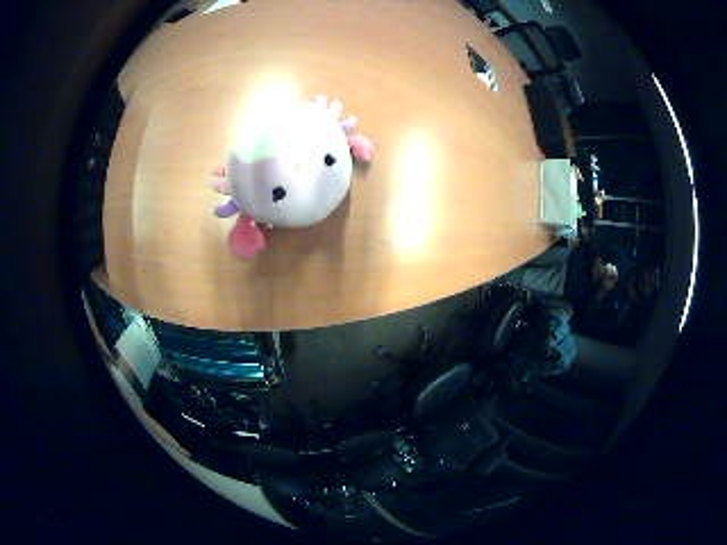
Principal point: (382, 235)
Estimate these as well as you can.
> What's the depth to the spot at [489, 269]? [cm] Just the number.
42.3
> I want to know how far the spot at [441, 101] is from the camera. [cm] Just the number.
28.8
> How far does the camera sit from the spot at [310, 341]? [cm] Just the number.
91.5
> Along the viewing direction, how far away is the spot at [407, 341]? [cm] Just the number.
130.1
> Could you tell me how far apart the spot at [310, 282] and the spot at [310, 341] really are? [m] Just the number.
1.028
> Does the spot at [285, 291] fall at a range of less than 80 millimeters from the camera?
No
